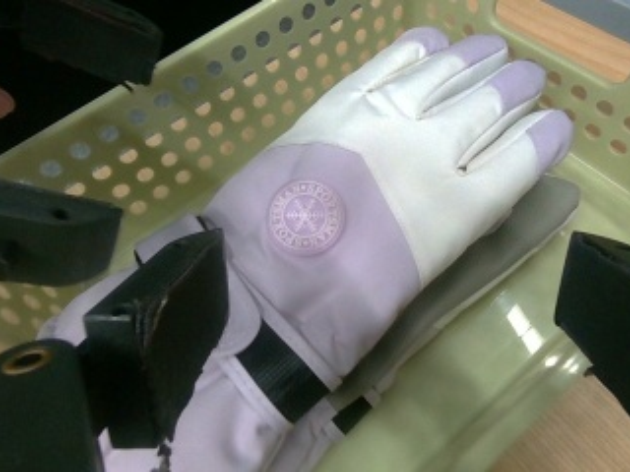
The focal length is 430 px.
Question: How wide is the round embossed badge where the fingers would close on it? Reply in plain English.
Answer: The round embossed badge: about 28mm.

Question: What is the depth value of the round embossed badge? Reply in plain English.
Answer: About 164mm.

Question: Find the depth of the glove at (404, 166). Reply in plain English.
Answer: 168mm from the camera.

